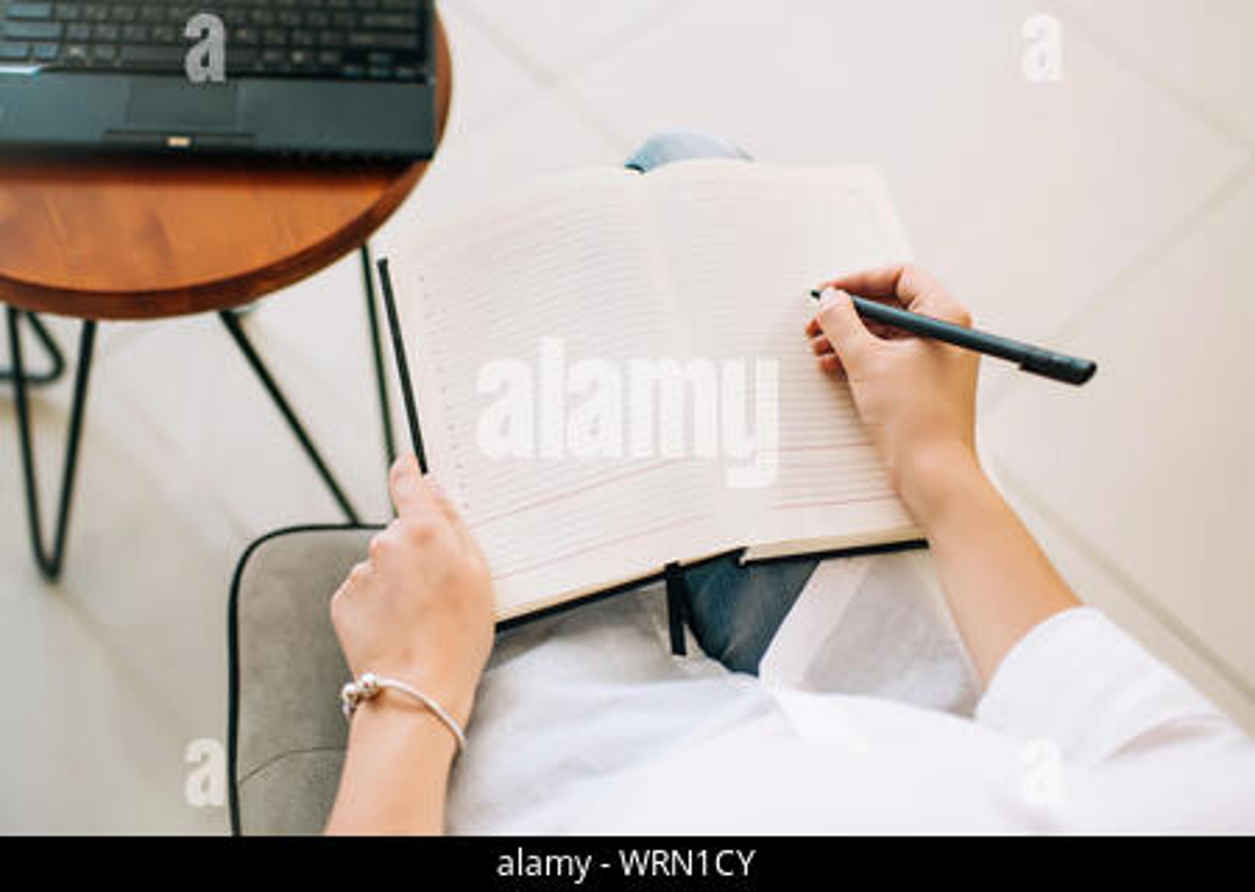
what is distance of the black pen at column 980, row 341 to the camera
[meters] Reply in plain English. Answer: Around 0.653 metres.
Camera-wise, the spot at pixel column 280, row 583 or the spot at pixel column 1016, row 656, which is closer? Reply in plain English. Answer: That would be the spot at pixel column 1016, row 656.
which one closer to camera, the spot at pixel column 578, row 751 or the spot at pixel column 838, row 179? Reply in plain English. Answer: Going with the spot at pixel column 578, row 751.
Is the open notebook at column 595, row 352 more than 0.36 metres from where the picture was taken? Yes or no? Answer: Yes.
